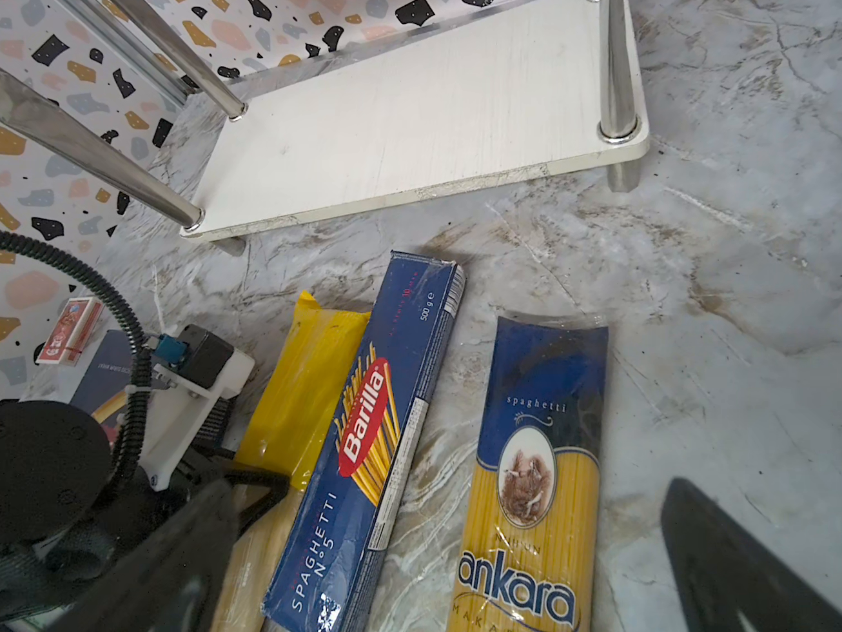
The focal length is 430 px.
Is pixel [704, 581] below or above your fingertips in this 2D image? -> Below.
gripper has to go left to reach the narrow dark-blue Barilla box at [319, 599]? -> Yes.
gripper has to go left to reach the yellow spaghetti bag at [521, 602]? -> No.
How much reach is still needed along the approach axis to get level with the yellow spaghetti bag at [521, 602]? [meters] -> About 0.078 m.
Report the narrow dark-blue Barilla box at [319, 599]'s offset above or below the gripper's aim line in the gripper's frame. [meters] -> 0.226 m down.
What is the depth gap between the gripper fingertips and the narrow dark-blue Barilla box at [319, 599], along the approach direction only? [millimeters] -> About 97 mm.
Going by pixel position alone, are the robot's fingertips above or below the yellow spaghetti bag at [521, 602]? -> Above.
